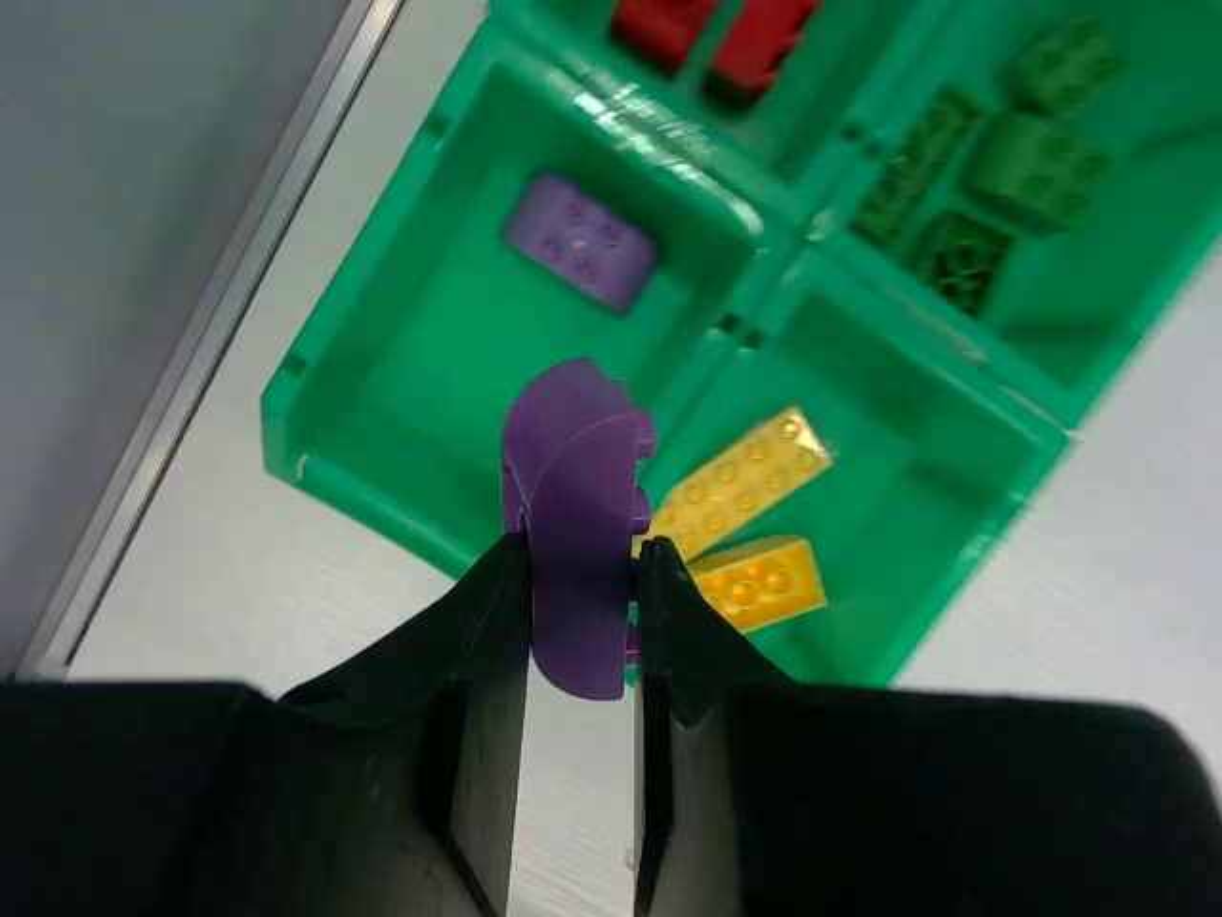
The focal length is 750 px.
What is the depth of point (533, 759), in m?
0.36
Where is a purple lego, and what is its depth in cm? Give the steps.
Location: (558, 228)
Edges: (520, 201), (644, 280)
Size in the image = sqrt((644 - 520)**2 + (280 - 201)**2) = 147 px
Physical size ~ 5.8 cm
Distance from the camera = focal length * physical size / size in the image = 750 * 5.8 / 147 = 29.6 cm
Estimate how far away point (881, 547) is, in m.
0.31
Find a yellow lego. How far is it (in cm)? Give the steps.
Location: (760, 581)
Edges: (746, 545), (771, 624)
Size in the image = sqrt((771 - 746)**2 + (624 - 545)**2) = 83 px
Physical size ~ 3.5 cm
Distance from the camera = focal length * physical size / size in the image = 750 * 3.5 / 83 = 31.6 cm
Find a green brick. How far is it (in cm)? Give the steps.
Location: (1033, 172)
Edges: (977, 143), (1090, 200)
Size in the image = sqrt((1090 - 977)**2 + (200 - 143)**2) = 127 px
Physical size ~ 5.0 cm
Distance from the camera = focal length * physical size / size in the image = 750 * 5.0 / 127 = 29.5 cm
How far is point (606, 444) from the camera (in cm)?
13.0
